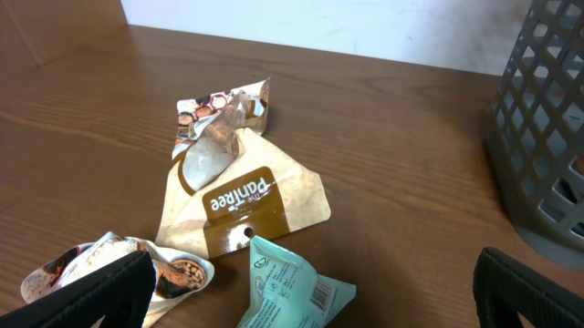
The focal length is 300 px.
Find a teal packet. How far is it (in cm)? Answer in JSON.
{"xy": [298, 299], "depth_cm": 18.4}
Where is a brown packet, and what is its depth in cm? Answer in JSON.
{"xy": [244, 192], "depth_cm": 26.3}
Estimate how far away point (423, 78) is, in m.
0.50
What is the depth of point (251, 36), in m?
0.59
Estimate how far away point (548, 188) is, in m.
0.23
